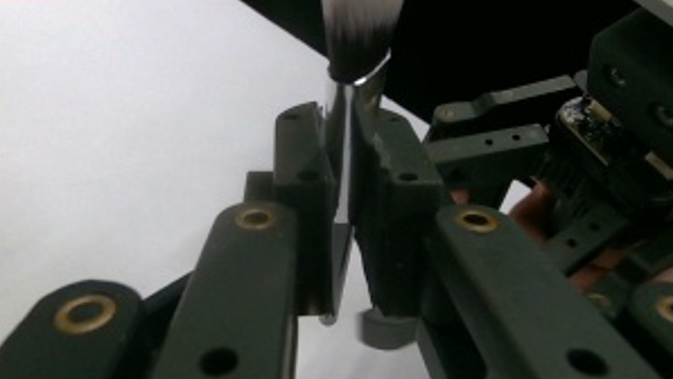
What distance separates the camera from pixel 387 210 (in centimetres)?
8.5

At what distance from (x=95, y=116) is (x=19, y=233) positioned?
10.8 cm

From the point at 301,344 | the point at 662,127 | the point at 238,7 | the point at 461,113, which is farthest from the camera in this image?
the point at 238,7

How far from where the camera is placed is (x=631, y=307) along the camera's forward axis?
2.57 inches

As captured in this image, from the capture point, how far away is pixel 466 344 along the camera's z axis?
3.11 inches

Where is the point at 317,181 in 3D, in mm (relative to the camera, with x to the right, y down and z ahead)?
(-3, -1, 86)

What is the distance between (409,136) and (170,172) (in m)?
0.225

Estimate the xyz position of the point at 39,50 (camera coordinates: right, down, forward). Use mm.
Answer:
(-206, -96, 327)

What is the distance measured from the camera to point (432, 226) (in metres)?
0.081

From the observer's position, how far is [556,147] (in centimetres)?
18.8

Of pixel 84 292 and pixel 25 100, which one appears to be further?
pixel 25 100

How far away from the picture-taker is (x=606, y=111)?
0.186 meters

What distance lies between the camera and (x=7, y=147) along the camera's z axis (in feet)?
0.824

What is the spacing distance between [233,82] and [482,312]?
1.255 feet

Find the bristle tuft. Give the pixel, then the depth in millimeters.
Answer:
(364,1), 85 millimeters

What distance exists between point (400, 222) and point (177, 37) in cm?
40.4

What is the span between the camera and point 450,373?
0.251 ft

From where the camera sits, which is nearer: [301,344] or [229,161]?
[301,344]
